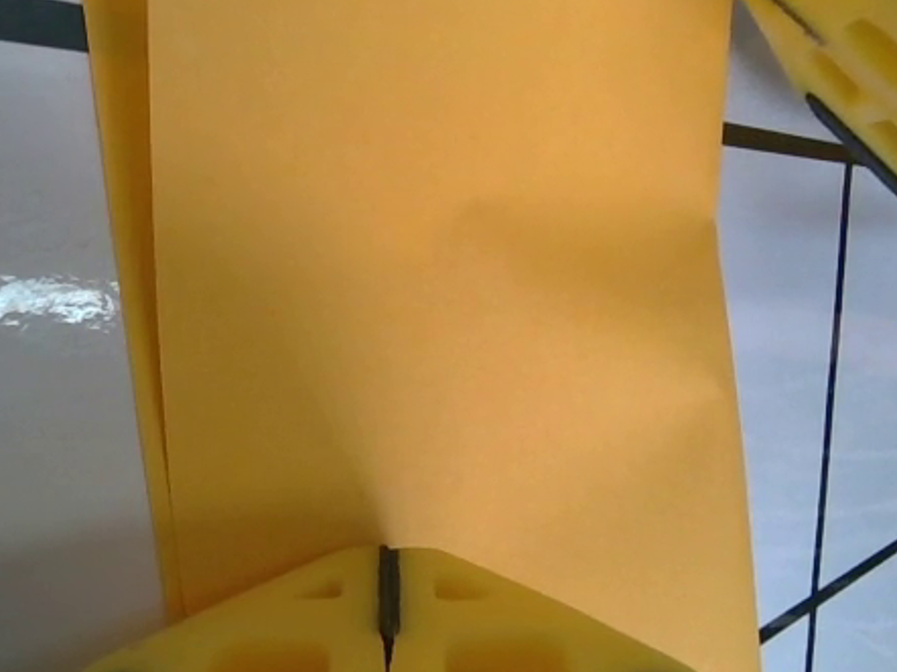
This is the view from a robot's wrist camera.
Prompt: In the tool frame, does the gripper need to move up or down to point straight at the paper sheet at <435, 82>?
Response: up

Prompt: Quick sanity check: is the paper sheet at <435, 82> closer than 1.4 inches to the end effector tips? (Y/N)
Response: N

